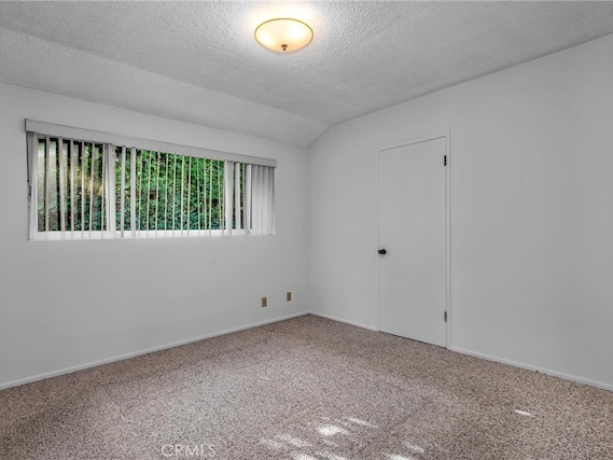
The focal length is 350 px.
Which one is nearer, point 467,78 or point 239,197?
point 467,78

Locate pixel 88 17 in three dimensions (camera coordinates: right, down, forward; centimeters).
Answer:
(-134, -131, 219)

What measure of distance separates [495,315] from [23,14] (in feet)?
13.1

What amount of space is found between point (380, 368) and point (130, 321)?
2.27 m

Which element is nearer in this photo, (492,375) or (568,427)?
(568,427)

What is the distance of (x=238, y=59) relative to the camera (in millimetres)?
2769

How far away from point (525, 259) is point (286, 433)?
2.26 meters

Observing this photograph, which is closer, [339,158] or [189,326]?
[189,326]

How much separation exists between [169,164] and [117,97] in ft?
2.42

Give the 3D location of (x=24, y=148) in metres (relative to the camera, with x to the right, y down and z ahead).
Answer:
(-2.17, -0.63, 2.74)

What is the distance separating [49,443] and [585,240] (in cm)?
365

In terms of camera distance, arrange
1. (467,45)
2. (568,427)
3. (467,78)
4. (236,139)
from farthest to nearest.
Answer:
(236,139) > (467,78) > (467,45) > (568,427)

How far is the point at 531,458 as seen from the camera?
1.77 metres

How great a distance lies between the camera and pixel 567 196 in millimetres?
2644

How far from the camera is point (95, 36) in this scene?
7.87ft

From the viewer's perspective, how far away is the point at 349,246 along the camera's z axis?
426 cm

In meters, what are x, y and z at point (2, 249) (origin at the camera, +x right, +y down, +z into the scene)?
(-2.26, 0.14, 2.65)

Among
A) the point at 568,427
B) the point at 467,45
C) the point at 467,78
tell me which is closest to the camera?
the point at 568,427

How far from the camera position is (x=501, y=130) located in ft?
9.80

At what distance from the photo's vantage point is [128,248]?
10.7 ft

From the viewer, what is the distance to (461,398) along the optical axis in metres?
2.39

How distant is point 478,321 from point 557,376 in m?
0.66

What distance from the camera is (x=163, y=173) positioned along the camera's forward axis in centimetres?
354
